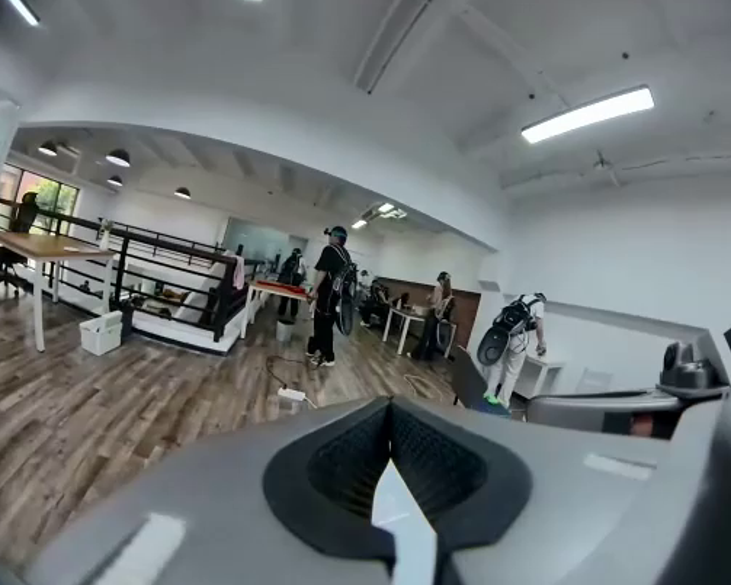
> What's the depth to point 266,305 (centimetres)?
The estimated depth of point 266,305 from the camera is 504.6 centimetres.
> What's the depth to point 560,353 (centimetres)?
The estimated depth of point 560,353 from the camera is 225.5 centimetres.
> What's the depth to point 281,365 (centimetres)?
The estimated depth of point 281,365 from the camera is 234.6 centimetres.
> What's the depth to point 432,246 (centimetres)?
The estimated depth of point 432,246 from the camera is 560.9 centimetres.
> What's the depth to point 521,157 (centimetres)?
The estimated depth of point 521,157 from the camera is 246.0 centimetres.
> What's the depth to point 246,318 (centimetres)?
The estimated depth of point 246,318 from the camera is 280.0 centimetres.
